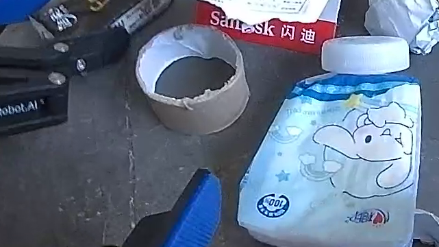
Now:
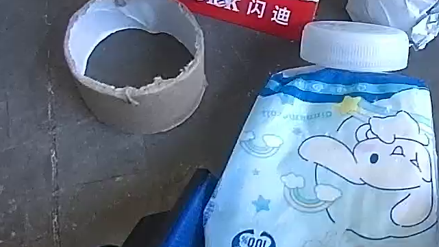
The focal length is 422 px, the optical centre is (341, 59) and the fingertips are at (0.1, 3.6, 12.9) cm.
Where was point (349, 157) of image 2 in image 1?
[349, 139]
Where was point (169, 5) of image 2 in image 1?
[216, 36]
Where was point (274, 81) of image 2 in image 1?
[298, 88]
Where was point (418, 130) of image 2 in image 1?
[404, 115]
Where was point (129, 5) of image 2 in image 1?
[185, 39]
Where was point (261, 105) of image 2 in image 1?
[287, 105]
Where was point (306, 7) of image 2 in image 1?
[326, 27]
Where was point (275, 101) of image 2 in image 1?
[297, 102]
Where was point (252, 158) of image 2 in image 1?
[277, 144]
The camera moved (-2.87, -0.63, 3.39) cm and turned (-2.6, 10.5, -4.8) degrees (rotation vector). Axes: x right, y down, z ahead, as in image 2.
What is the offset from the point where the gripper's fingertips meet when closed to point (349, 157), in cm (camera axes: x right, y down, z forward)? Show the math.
Match in image 1: (349, 139)
Lens distortion: small
Without the rotation = (349, 139) rotated by (2.6, -10.5, 4.8) degrees = (265, 117)
Shift in x = 265 - 349 = -84 px
Pixels from centre = 265 - 341 = -76 px
Depth = (focal length · move right - pixels from centre · move ahead) / shift = (422 · (-2.87) - (-76) · 3.39) / (-84) = (-1211.14 - (-257.64)) / (-84) = -953.5 / (-84) = 11.4 cm
Right of the camera = (x - centre x) · depth / focal length = (349 - 341) · 11.4 / 422 = 0.2 cm
Down from the camera = (y - centre y) · depth / focal length = (157 - 59) · 11.4 / 422 = 2.6 cm
From the fingertips = (right, down, depth) - fingertips = (0.2, 2.6, 11.4) - (0.1, 3.6, 12.9) = (0.1, -1.0, -1.5) cm
Would the fingertips close on that exact spot? maybe
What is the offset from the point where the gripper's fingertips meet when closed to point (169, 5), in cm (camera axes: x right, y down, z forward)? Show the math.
Match in image 1: (216, 36)
Lens distortion: too large to triangulate
Estimated depth ≈ 14.3 cm
Right of the camera ≈ -6.2 cm
Down from the camera ≈ -1.9 cm
From the fingertips = (right, down, depth) - fingertips = (-6.2, -1.9, 14.3) - (0.1, 3.6, 12.9) = (-6.3, -5.5, 1.4) cm
Would the fingertips close on that exact spot? no
